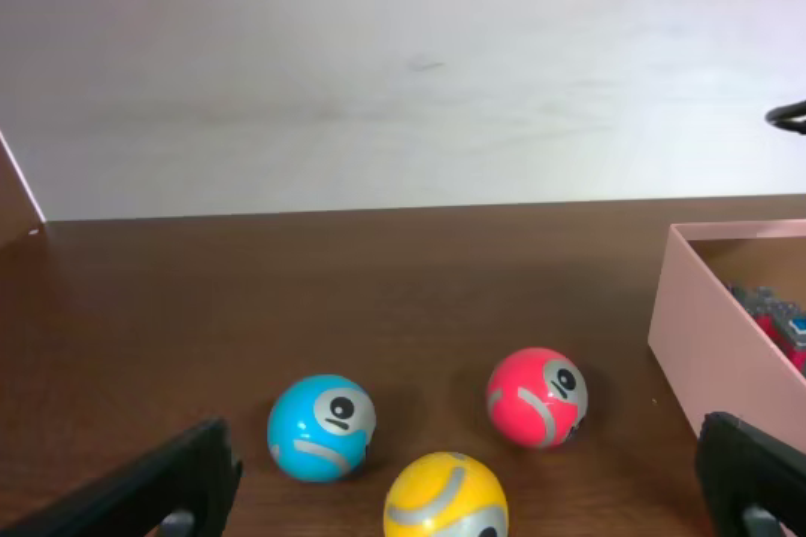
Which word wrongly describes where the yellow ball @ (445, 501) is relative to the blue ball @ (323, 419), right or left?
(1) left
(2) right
(1)

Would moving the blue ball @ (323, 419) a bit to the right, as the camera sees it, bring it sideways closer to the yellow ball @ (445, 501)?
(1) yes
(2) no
(1)

